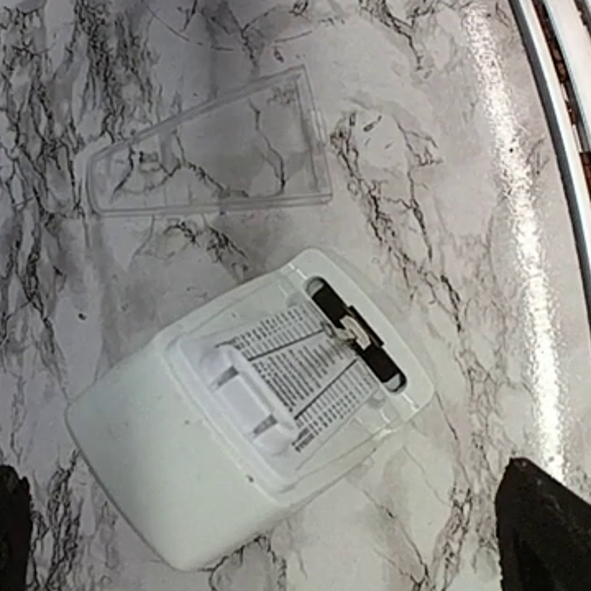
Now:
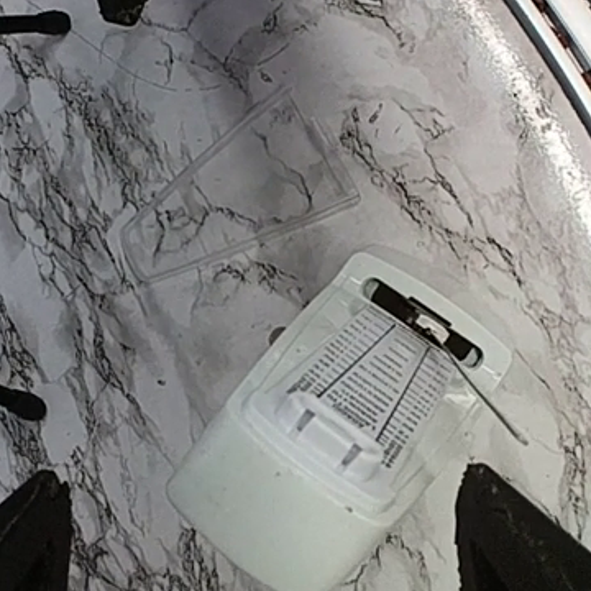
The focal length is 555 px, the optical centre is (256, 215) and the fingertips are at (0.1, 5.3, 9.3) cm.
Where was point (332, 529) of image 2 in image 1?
[227, 494]
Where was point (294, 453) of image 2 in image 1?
[209, 406]
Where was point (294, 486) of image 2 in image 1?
[200, 439]
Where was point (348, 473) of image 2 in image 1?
[258, 442]
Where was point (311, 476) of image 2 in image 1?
[219, 434]
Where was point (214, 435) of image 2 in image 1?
[131, 367]
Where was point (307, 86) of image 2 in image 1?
[315, 77]
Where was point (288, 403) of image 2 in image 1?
[214, 355]
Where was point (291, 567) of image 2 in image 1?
[174, 523]
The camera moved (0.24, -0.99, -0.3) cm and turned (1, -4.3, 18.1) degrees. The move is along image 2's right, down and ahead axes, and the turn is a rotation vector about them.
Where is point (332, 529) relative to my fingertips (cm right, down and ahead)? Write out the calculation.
Same point in image 1: (227, 494)
Lens distortion: too large to triangulate
Depth by eye ≈ 8.5 cm
Right of the camera ≈ 1.3 cm
Down from the camera ≈ 5.5 cm
From the fingertips = (right, down, depth) - fingertips = (1.3, 5.5, 8.5) - (0.1, 5.3, 9.3) = (1.2, 0.2, -0.8) cm
Between the fingers? yes
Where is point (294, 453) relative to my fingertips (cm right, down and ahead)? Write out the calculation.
Same point in image 1: (209, 406)
Lens distortion: too large to triangulate
Depth by eye ≈ 9.1 cm
Right of the camera ≈ 0.7 cm
Down from the camera ≈ 4.2 cm
From the fingertips = (right, down, depth) - fingertips = (0.7, 4.2, 9.1) - (0.1, 5.3, 9.3) = (0.6, -1.1, -0.2) cm
Between the fingers? maybe
